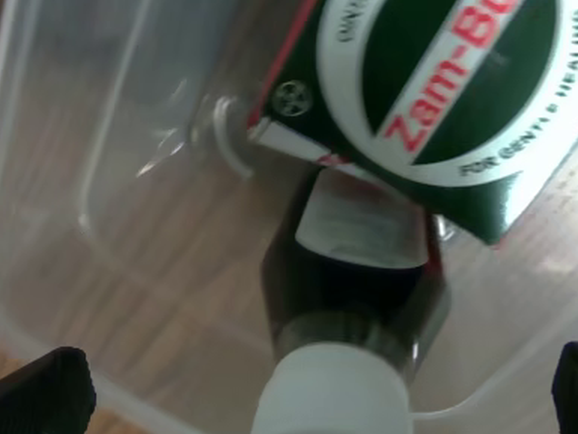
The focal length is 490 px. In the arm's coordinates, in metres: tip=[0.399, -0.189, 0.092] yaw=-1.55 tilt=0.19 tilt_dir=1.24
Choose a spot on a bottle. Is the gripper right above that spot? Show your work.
Bottle: pixel (355, 291)
Where the gripper would land: (306, 369)
Gap right in the picture ≈ 0.008 m
Gap up in the picture ≈ 0.005 m
Picture right, in the arm's axes = (cos(yaw), sin(yaw)) = (cos(-1.55), sin(-1.55)) = (0.021, -1.000)
Picture up, in the arm's axes = (-sin(yaw), cos(yaw)) = (1.000, 0.021)
Move = gap right × picture right + gap up × picture up = 0.008 × (0.021, -1.000) + 0.005 × (1.000, 0.021) = (0.005, -0.008) m
Goal = tip + move = (0.399, -0.189) + (0.005, -0.008) = (0.404, -0.197) m
Distance to move = √(0.005² + (-0.008)²) = 0.009 m
Lined up (within 0.02 m)? 0.009 < 0.02, so yes
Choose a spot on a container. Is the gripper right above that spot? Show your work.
Container: pixel (128, 205)
Where the gripper would land: (306, 369)
Gap right in the picture ≈ -0.095 m
Gap up in the picture ≈ -0.016 m (measured in the arm's xy plane; from this camera angle, the point appears above the landing spot)
Picture right, in the arm's axes = (cos(yaw), sin(yaw)) = (cos(-1.55), sin(-1.55)) = (0.021, -1.000)
Picture up, in the arm's axes = (-sin(yaw), cos(yaw)) = (1.000, 0.021)
Move = gap right × picture right + gap up × picture up = -0.095 × (0.021, -1.000) + (-0.016) × (1.000, 0.021) = (-0.018, 0.095) m
Goal = tip + move = (0.399, -0.189) + (-0.018, 0.095) = (0.381, -0.094) m
Distance to move = √((-0.018)² + 0.095²) = 0.097 m
Lined up (within 0.02 m)? 0.097 ≥ 0.02, so no
